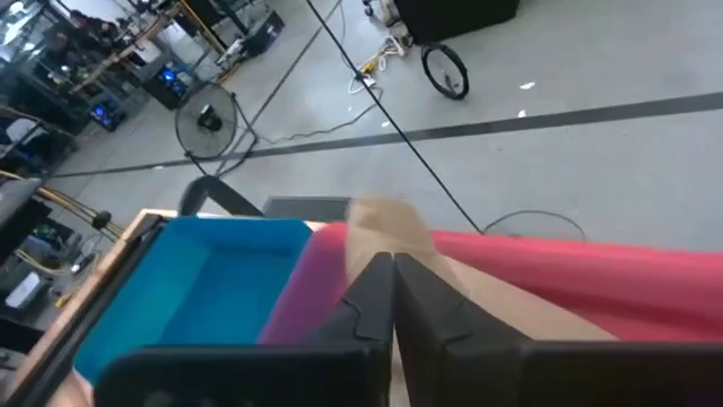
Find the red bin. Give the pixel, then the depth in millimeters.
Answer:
(588, 277), 201 millimeters

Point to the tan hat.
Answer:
(394,244)

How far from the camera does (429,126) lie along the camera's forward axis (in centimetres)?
174.0

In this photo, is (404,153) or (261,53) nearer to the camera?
(404,153)

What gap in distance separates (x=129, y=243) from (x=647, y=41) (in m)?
1.788

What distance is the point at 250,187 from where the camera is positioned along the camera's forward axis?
7.673ft

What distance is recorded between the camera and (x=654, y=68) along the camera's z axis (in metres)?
1.275

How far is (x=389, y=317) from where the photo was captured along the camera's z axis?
2.64 inches

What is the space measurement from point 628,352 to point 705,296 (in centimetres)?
19.7

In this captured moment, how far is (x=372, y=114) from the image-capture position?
6.851 ft

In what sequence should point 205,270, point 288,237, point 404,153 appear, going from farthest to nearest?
1. point 404,153
2. point 205,270
3. point 288,237

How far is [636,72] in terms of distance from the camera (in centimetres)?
130.4

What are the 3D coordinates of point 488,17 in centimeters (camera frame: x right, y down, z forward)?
(70.4, -101.5, 196.1)

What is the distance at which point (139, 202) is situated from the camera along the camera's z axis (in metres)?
3.232

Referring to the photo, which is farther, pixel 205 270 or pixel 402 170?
pixel 402 170

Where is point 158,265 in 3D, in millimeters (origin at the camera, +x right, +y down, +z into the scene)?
(-240, 71, 440)

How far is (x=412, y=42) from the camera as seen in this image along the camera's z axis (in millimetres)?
2314

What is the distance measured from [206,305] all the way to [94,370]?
0.391ft

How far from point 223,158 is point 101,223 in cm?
180.5
